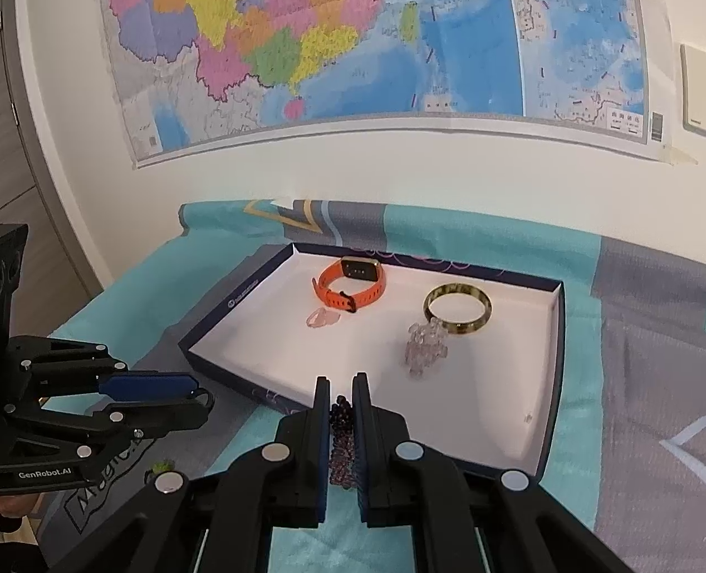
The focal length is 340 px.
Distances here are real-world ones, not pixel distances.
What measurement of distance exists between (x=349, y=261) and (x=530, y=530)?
31.7 cm

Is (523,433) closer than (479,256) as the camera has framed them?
Yes

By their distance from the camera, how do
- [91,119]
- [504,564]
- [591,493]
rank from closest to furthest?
[504,564], [591,493], [91,119]

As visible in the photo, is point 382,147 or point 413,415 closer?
point 413,415

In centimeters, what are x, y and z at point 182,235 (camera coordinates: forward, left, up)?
(61.9, 34.0, 10.7)

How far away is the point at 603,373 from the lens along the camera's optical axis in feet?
0.687

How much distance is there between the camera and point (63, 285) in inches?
41.06

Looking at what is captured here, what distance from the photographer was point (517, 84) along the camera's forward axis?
0.262 meters

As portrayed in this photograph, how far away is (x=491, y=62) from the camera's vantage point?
0.857 ft

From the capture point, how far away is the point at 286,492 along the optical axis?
0.067 meters

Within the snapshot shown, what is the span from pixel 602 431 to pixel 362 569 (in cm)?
18.0

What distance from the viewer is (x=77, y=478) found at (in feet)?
0.281

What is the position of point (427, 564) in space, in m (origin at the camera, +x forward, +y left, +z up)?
(0.044, -0.014, -0.049)

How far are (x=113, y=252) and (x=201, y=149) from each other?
0.814 m

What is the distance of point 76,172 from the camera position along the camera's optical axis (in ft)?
2.887

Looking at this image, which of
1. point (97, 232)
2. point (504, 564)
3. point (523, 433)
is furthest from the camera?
point (97, 232)

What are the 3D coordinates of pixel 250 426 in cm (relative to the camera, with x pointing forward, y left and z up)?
(23.3, 7.7, -10.5)

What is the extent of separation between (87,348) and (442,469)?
0.212 m

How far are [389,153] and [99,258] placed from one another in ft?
4.537

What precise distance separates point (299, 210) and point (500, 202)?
0.880ft

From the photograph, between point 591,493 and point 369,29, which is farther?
point 369,29

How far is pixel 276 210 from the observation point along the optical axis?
490 mm

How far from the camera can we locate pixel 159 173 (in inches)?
24.50
